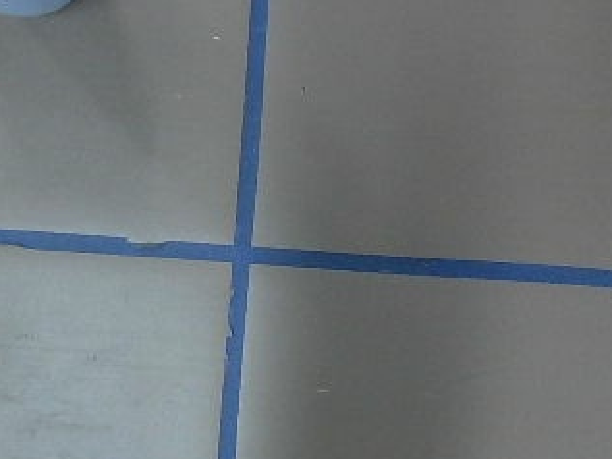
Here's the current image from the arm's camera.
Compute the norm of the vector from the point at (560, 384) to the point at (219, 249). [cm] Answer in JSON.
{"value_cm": 20.6}
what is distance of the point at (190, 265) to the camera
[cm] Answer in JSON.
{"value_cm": 49.5}
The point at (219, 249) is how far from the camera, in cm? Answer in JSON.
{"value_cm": 49.5}
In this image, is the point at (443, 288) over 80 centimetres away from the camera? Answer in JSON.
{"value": false}
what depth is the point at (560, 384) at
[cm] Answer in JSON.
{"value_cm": 50.6}
